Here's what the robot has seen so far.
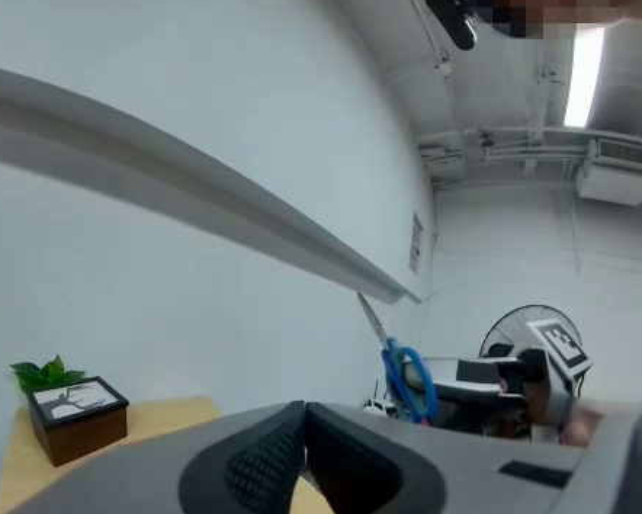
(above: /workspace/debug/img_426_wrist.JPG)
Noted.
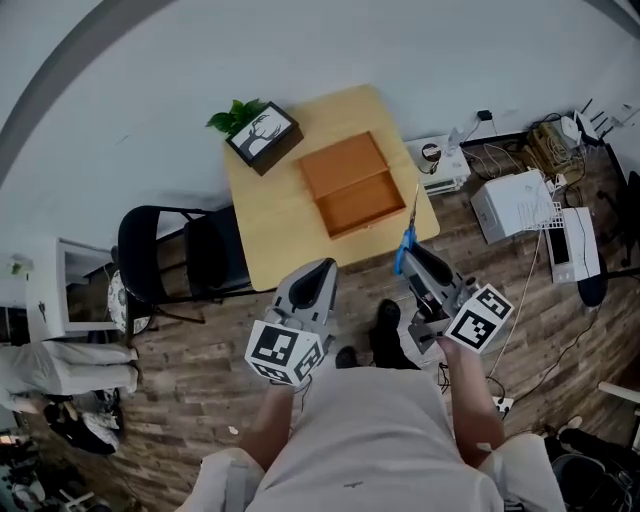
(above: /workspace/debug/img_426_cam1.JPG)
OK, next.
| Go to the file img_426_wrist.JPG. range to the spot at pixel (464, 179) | 304.8cm. |
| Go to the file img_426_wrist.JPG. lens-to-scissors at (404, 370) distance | 17.3cm. |
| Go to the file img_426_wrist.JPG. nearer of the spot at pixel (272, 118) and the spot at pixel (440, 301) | The spot at pixel (272, 118). |
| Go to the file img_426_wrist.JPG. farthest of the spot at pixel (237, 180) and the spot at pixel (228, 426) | The spot at pixel (237, 180). |
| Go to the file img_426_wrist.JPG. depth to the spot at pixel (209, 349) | 69.5cm. |
